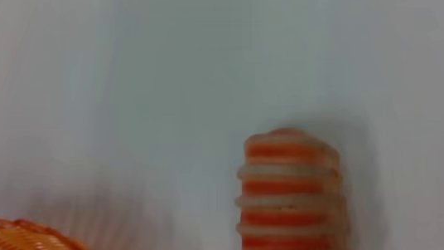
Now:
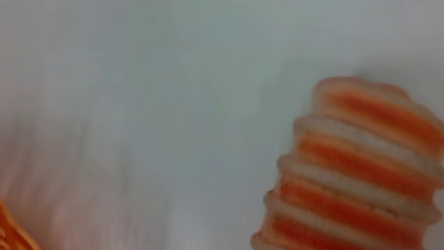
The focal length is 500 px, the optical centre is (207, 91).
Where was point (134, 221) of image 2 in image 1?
out of view
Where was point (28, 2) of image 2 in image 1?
[99, 107]
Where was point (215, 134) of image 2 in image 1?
[229, 190]
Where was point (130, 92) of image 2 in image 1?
[170, 164]
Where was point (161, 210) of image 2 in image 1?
[196, 248]
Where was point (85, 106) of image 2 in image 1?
[141, 177]
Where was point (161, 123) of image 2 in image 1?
[192, 185]
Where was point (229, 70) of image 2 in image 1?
[234, 143]
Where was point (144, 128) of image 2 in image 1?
[181, 189]
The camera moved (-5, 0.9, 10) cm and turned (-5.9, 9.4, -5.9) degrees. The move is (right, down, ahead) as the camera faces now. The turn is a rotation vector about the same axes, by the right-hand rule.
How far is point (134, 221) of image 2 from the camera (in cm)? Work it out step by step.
In image 1: out of view, so can't triangulate
Depth by eye ≈ 24.7 cm
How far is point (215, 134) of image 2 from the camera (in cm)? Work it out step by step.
In image 1: (229, 190)
Lens distortion: small
Corrected for the turn = (229, 190) rotated by (5.9, -9.4, 5.9) degrees = (139, 135)
Disparity in x = 139 - 215 = -76 px
Pixels from centre = 139 - 207 = -68 px
Depth = (focal length × move right - pixels from centre × move ahead) / disparity = (500 × (-5) - (-68) × 10) / (-76) = (-2500 - (-680)) / (-76) = -1820 / (-76) = 23.9 cm
